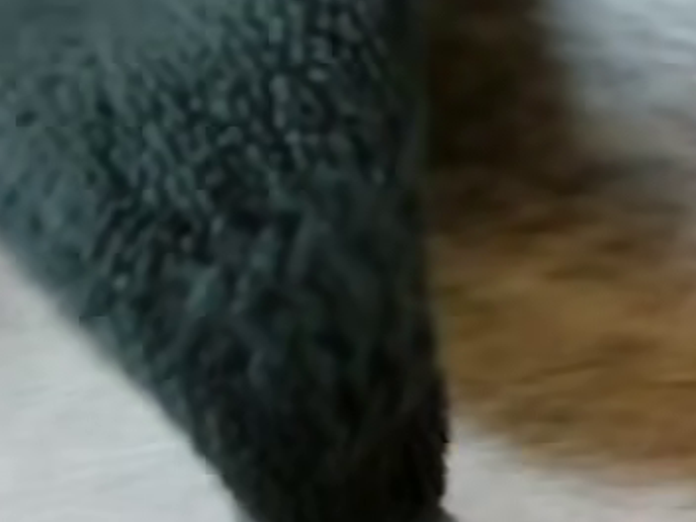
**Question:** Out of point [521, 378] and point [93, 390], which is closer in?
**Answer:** Point [521, 378]

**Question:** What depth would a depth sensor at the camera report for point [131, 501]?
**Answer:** 22.6 cm

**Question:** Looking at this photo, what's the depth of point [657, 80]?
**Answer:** 14.4 cm

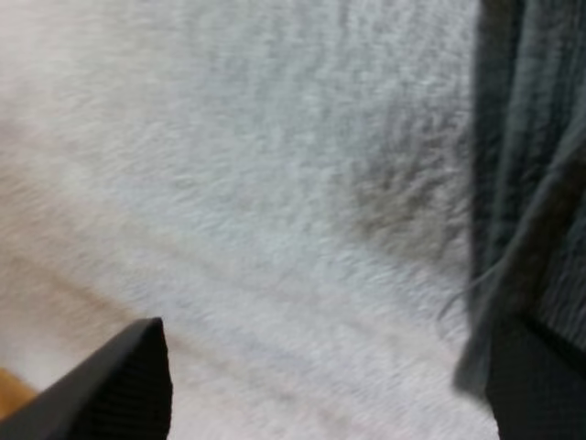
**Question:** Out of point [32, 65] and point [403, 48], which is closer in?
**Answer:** Point [403, 48]

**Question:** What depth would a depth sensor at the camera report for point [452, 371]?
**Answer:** 19.1 cm

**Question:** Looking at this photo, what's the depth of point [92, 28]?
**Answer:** 25.9 cm

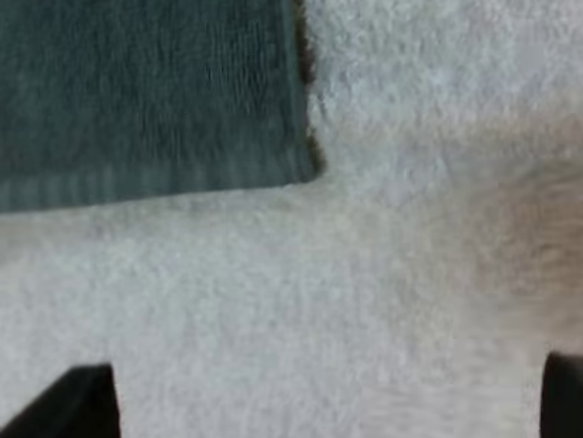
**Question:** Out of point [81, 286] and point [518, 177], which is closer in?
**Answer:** Point [518, 177]

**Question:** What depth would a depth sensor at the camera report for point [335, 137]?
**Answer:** 26.9 cm

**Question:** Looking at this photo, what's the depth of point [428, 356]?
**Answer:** 26.7 cm

